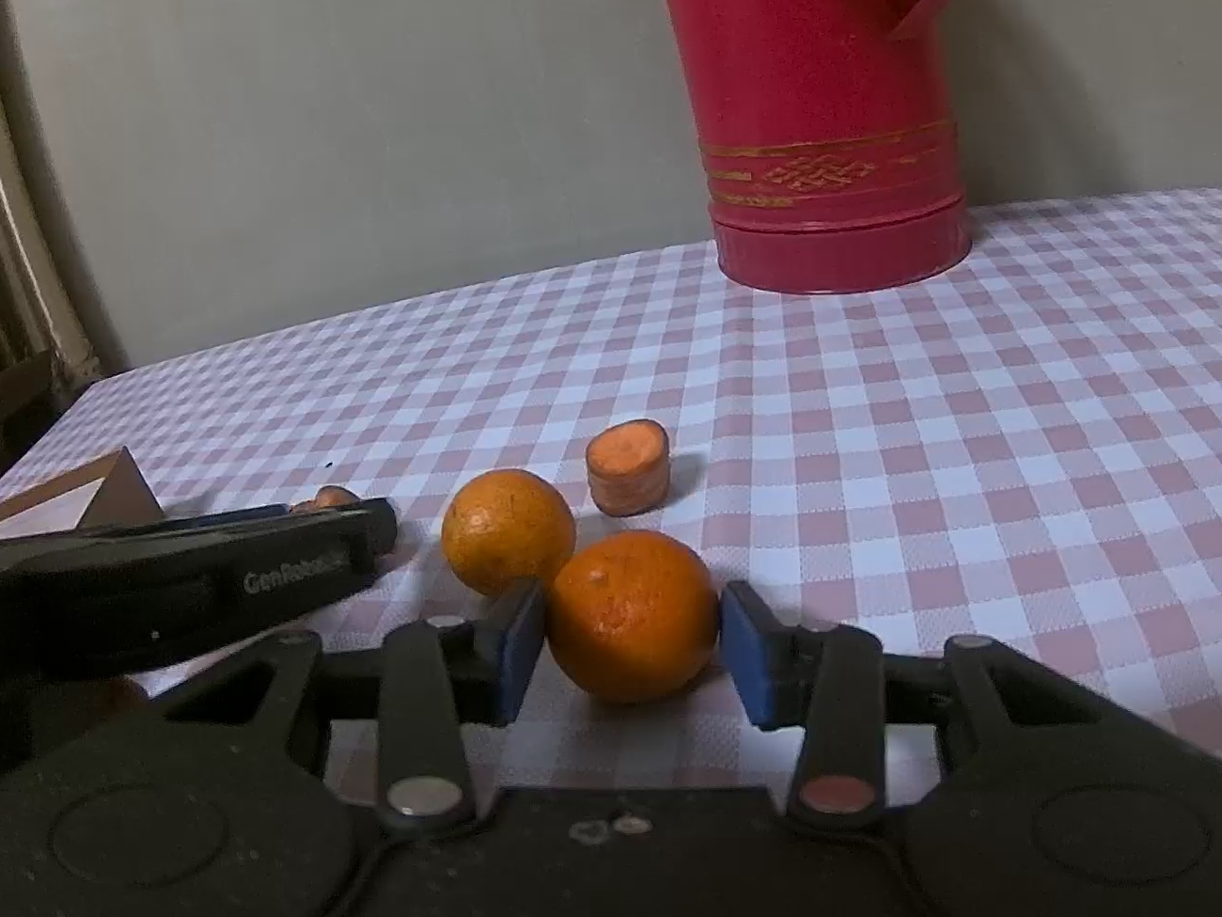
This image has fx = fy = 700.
**Question:** Check whether the carrot slice located at column 627, row 455 measures more than 60 mm from side to side.
**Answer:** nope

**Question:** What depth would a depth sensor at the camera report for the orange located at column 632, row 608, in mm? No need to be exact. Digits only.
**Answer:** 132

**Question:** Compute the depth of the carrot slice located at column 627, row 455 in camera coordinates. Measure in mm. No need to be exact. Digits only.
**Answer:** 221

**Question:** distance from camera to the pink-and-white checked cloth located at column 1118, row 447, in mm? No need to be exact. Digits only.
**Answer:** 193

